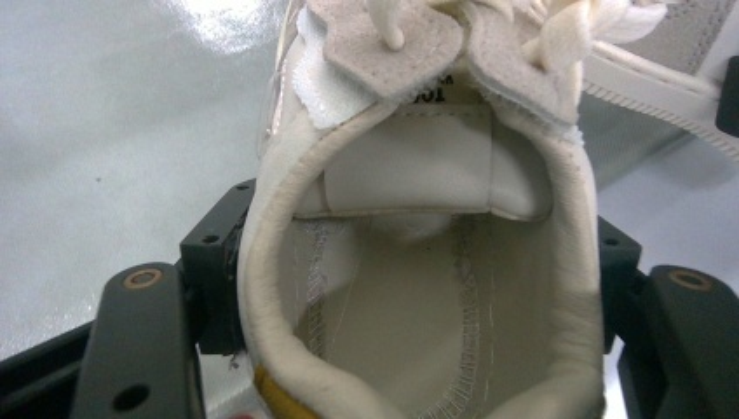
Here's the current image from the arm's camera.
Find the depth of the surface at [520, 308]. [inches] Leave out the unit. 3.0
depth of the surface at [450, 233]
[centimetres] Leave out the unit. 9.8
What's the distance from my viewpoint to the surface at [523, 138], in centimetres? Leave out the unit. 6.0
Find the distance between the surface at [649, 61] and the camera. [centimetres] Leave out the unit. 13.4
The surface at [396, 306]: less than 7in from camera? Yes.
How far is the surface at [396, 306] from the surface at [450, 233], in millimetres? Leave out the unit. 25
